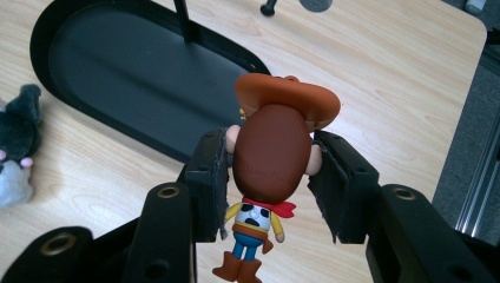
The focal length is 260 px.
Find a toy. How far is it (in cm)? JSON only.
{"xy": [19, 114], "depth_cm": 27.3}
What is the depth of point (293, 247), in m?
0.30
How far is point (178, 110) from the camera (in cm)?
31.5
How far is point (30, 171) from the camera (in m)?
0.29
